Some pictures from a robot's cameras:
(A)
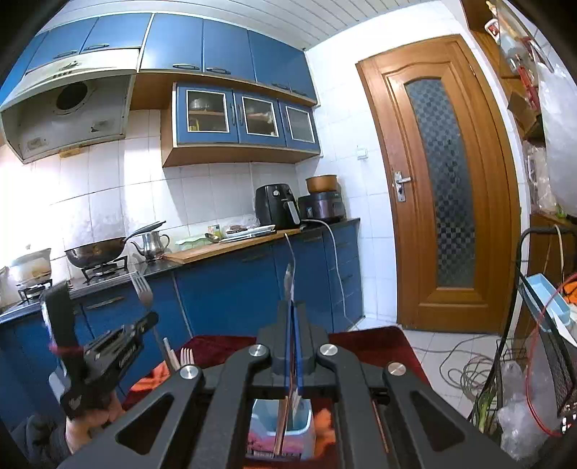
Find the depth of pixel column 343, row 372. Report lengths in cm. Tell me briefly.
Around 6.5cm.
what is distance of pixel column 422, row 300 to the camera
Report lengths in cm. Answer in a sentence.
Pixel column 422, row 300 sits about 120.2cm away.
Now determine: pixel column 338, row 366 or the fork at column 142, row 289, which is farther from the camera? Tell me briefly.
Probably the fork at column 142, row 289.
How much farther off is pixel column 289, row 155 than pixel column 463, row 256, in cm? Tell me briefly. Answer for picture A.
Something like 50.9cm.
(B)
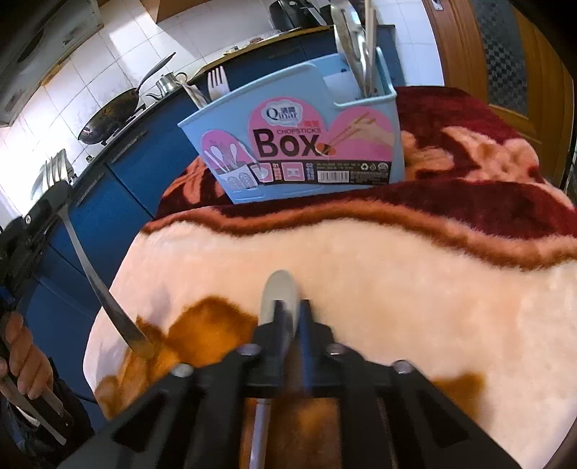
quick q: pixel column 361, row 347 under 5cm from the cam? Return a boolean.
False
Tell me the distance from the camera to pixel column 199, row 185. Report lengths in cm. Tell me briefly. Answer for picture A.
About 126.3cm from the camera.
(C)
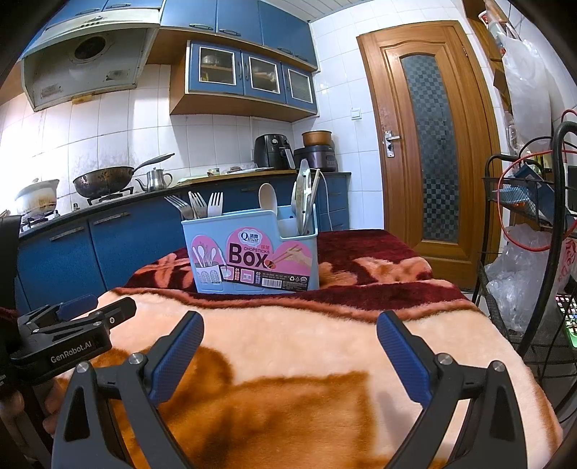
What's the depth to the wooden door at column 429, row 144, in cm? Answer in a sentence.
I'd say 104.9cm.
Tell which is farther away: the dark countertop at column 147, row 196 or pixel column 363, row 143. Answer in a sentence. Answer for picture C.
It's pixel column 363, row 143.
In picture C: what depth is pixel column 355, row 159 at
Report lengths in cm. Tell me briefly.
Looks like 149.9cm.
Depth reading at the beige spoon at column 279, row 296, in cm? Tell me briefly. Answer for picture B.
12.8cm or so.
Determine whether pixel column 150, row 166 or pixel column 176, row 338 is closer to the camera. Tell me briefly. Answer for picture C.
Pixel column 176, row 338, by the look of it.
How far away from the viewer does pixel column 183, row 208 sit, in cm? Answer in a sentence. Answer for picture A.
It's roughly 119.8cm from the lens.
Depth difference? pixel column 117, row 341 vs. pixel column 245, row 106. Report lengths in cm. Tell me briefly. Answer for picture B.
About 4.4cm.
